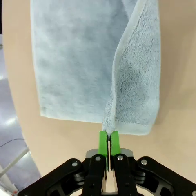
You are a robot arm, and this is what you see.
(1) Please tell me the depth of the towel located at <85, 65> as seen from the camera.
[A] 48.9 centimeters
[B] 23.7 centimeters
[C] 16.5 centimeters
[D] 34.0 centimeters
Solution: [B]
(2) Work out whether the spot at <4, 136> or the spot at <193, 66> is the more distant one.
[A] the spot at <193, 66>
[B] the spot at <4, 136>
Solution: [B]
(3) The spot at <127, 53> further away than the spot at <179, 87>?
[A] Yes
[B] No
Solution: [B]
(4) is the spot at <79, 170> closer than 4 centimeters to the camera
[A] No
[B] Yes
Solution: [A]
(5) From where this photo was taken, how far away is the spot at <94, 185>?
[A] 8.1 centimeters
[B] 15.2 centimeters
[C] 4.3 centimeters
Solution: [A]
